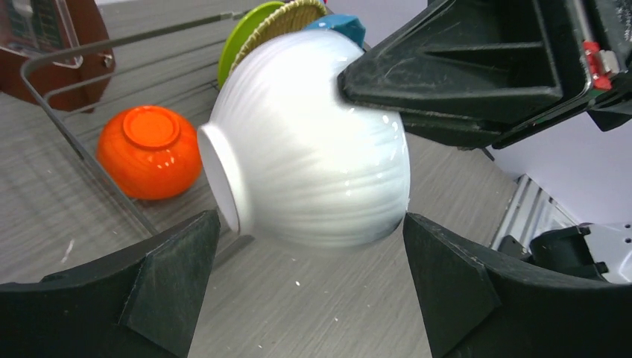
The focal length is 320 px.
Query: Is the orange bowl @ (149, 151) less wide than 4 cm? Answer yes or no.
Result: no
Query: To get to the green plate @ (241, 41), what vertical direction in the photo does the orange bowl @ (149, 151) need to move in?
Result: up
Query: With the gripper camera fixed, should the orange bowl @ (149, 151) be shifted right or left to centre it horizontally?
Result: right
